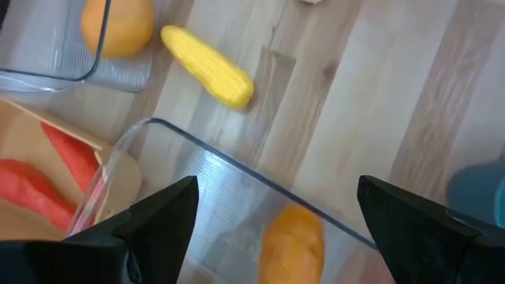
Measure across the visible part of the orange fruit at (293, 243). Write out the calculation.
True span ≈ 5.3 cm
Opposite edges: (262, 242), (324, 245)
Span in pixels = √((324 − 262)² + (245 − 242)²) = 62 px
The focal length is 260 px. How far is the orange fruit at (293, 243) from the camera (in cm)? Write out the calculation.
Distance = focal length × true span ÷ span in pixels = 260 × 5.3 ÷ 62 = 22.2 cm
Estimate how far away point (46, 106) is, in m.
0.308
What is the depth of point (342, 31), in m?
0.271
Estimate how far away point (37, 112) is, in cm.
27.3
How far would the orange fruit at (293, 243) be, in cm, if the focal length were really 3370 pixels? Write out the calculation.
Distance = focal length × true span ÷ span in pixels = 3370 × 5.3 ÷ 62 = 288.1 cm
